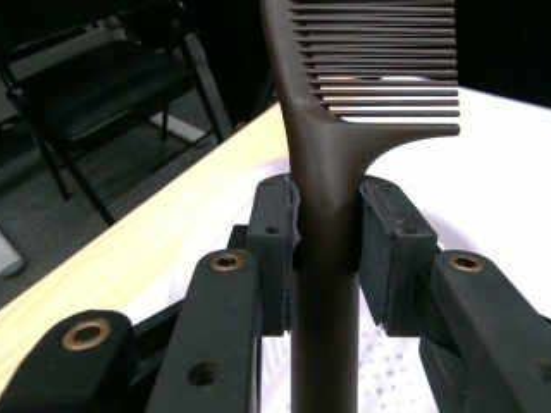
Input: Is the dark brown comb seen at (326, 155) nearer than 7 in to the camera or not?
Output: yes
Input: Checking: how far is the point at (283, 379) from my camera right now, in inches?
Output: 8.2 in
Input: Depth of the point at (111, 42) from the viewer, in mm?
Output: 1204 mm
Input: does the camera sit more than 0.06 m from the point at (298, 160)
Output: yes
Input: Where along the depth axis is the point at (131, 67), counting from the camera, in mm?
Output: 1057 mm
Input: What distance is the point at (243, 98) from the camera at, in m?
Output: 1.304 m
